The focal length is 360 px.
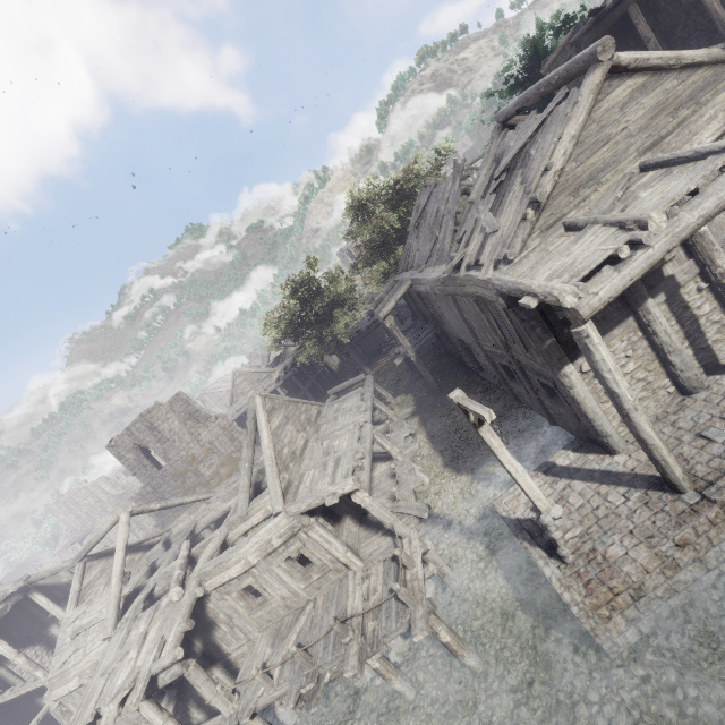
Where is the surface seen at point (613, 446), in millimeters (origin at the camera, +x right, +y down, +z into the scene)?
(6770, 2277, 9781)

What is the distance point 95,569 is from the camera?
19.0 m

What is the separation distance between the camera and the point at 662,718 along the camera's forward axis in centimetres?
663

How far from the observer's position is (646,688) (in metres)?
7.02

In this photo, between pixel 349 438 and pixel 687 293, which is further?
pixel 349 438

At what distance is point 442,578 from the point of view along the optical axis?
11641 mm

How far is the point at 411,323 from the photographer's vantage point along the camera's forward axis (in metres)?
24.6

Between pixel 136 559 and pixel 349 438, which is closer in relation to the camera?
pixel 349 438

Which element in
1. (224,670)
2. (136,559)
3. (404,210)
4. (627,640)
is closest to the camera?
(627,640)

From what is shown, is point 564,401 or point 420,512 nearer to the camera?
point 564,401

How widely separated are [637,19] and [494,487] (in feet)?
81.1

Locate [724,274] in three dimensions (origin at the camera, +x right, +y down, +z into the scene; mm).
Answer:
(9220, -2236, 9234)

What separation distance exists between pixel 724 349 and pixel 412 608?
35.6 feet

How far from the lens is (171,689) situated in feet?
45.2

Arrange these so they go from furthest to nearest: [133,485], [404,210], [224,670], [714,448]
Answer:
[133,485], [404,210], [224,670], [714,448]

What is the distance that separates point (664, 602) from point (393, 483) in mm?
8756

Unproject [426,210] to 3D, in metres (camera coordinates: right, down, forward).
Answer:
(3.50, -8.33, 19.81)

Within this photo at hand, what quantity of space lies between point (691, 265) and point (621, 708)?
10.2 meters

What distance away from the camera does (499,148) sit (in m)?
11.8

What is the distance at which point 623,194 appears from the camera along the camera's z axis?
866cm

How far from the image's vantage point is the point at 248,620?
12.9 meters

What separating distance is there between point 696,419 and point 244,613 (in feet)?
49.5

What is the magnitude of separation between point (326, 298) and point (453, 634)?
22.2m
